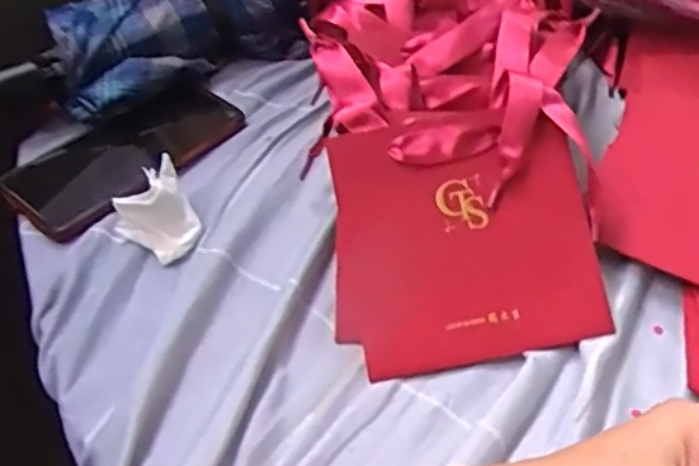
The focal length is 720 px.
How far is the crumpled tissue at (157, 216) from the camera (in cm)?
45.5
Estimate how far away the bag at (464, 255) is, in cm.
42.1
